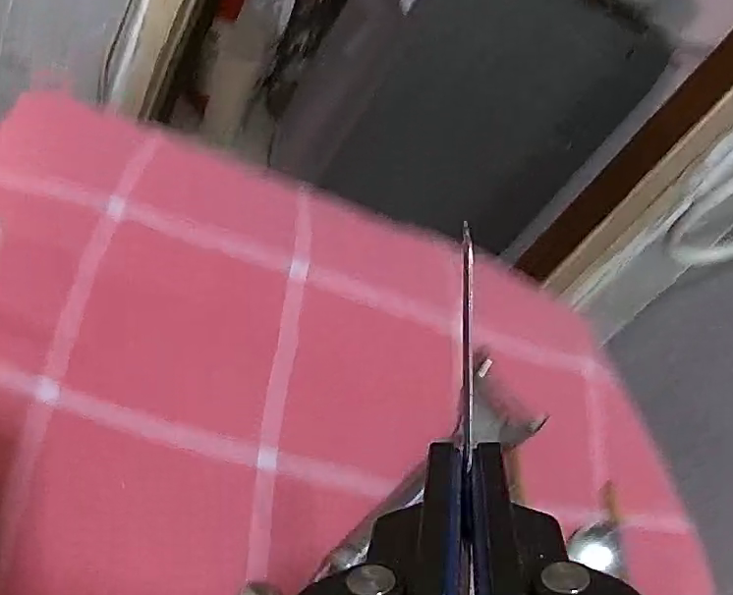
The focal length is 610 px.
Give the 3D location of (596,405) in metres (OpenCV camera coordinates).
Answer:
(0.150, 0.071, 0.373)

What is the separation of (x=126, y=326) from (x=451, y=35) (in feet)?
2.90

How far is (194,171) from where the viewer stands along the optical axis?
1.117ft

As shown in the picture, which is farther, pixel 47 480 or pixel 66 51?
pixel 66 51

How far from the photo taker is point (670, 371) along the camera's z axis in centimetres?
84.3

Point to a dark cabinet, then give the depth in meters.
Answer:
[472,62], 1.015 meters

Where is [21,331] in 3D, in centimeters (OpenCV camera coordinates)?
(-15.4, 1.4, 23.6)

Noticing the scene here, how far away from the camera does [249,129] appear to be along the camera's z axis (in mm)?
1697

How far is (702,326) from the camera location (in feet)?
2.65

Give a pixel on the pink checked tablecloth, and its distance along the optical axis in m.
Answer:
(197, 347), 0.275 m

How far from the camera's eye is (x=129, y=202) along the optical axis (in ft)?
0.98

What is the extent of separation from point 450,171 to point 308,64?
0.60 m

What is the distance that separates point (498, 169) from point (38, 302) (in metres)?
1.08

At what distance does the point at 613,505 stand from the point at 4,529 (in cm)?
32.4

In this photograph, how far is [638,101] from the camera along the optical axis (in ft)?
3.59

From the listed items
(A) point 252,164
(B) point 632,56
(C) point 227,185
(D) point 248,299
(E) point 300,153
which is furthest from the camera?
(A) point 252,164

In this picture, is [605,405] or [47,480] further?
[605,405]

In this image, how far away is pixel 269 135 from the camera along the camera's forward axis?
171.3 cm

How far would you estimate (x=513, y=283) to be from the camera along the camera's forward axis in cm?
42.1

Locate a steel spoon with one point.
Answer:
[469, 328]
